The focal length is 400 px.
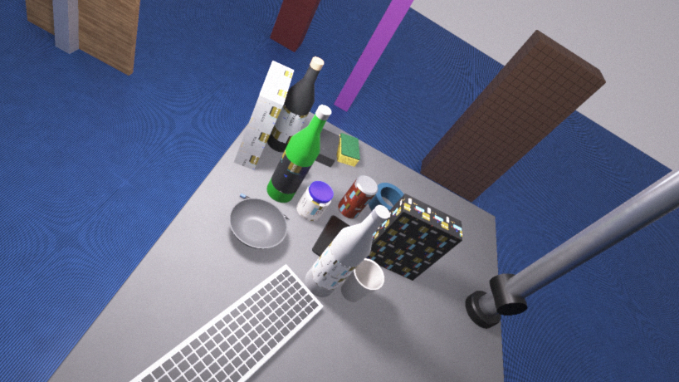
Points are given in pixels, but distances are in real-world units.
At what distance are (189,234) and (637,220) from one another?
36.05 inches

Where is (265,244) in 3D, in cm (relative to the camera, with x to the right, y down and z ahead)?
(-17.6, 12.7, 95.1)

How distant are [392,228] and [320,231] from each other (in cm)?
20.1

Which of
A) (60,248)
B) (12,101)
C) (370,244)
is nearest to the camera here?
(370,244)

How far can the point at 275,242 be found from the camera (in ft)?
3.12

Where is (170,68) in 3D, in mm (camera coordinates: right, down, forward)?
(-1020, -739, 2409)

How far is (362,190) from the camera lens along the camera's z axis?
1.05 m

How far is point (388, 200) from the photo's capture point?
126.0 centimetres

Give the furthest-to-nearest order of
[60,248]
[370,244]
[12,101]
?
1. [12,101]
2. [60,248]
3. [370,244]

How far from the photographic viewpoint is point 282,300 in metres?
0.88

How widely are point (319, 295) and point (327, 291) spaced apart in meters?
0.03

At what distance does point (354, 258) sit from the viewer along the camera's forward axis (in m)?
0.82

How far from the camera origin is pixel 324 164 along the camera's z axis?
1229 mm

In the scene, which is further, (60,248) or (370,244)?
(60,248)

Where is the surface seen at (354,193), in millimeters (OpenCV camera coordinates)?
(38, 6, 1072)

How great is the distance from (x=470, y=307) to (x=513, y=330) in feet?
4.79

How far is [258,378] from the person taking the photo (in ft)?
2.54

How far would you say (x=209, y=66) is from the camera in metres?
2.58

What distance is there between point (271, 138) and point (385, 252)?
0.46m

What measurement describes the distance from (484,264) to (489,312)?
0.22 meters

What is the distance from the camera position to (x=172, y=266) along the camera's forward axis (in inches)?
32.80
